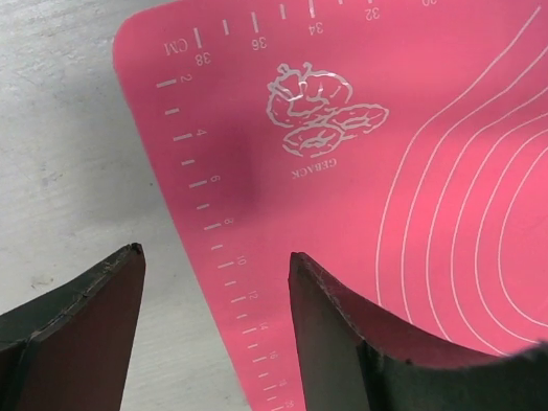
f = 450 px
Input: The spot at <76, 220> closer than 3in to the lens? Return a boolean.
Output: False
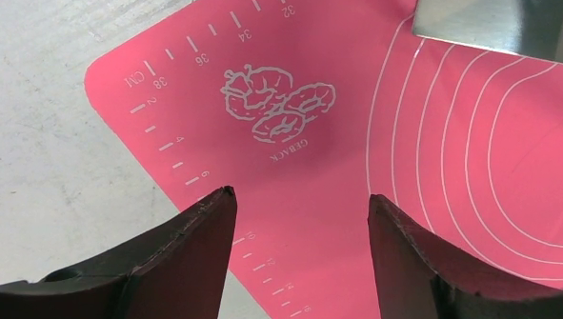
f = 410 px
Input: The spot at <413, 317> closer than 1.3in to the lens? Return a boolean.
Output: False
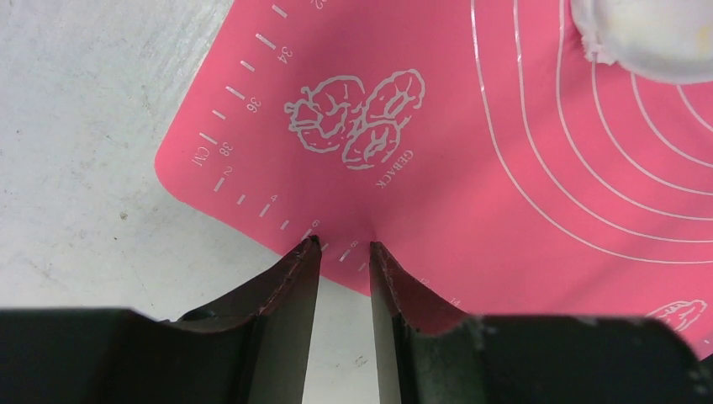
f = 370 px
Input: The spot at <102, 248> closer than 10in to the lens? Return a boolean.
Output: True
